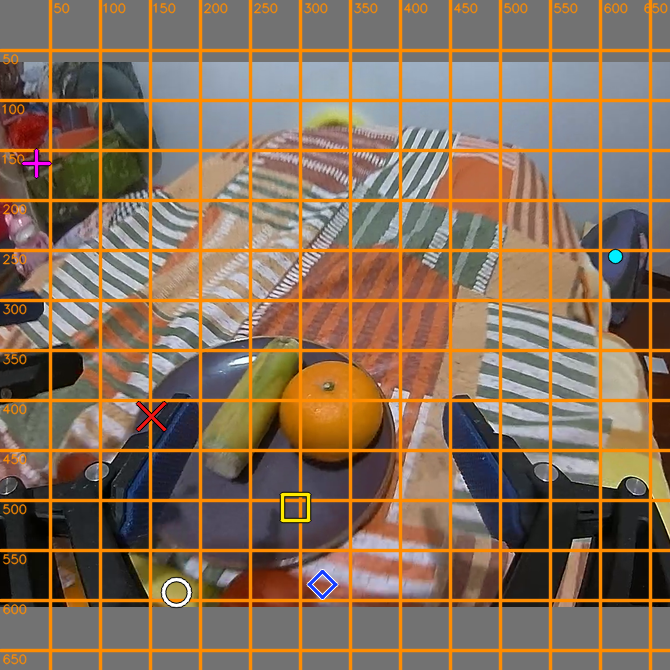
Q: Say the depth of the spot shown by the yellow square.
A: Roughly 21 centimetres.
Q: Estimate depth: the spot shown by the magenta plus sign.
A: 96 centimetres.
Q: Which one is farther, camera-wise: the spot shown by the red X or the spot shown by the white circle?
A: It's the spot shown by the red X.
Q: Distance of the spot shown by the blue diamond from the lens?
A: Maybe 17 centimetres.
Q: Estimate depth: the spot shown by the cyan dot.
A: 96 centimetres from the camera.
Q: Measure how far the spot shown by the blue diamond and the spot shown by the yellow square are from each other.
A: Approximately 6 centimetres.
